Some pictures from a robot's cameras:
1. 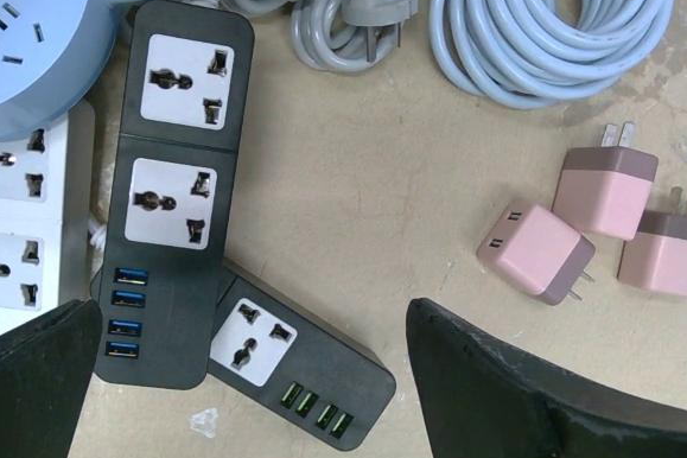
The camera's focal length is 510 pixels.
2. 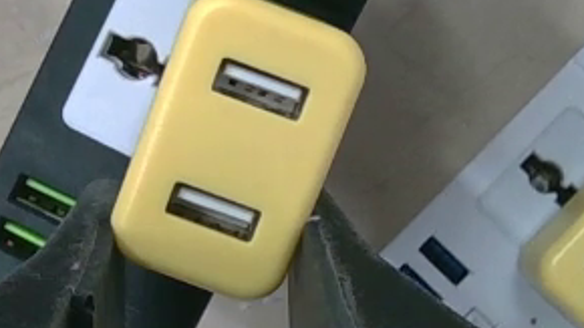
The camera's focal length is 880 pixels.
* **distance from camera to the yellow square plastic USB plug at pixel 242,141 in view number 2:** 12 centimetres
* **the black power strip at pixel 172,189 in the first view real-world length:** 16 centimetres
